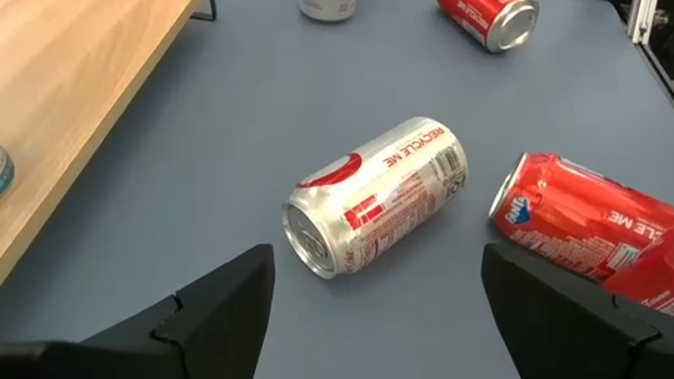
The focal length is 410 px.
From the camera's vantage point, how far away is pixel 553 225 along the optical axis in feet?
0.822

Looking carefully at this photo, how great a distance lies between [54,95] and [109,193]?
75mm

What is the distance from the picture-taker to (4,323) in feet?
0.745

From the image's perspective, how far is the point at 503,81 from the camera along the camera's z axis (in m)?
0.417

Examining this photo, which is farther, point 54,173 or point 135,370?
point 54,173

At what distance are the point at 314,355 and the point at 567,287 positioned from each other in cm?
18.0

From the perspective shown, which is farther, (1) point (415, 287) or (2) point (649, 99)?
(2) point (649, 99)

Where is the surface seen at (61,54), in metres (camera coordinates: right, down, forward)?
(-0.209, -0.102, 0.307)

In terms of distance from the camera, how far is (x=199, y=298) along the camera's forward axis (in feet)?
0.239

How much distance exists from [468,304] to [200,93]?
0.283 metres

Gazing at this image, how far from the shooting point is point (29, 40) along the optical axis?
1.030 ft

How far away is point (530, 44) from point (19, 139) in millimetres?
501

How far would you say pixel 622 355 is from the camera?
59mm

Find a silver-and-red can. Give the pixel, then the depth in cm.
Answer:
(374, 197), 23.2 cm

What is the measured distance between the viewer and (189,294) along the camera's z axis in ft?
0.246

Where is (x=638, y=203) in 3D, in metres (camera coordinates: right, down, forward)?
(0.184, 0.008, 0.242)

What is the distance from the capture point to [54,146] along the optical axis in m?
0.250

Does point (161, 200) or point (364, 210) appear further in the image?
point (161, 200)
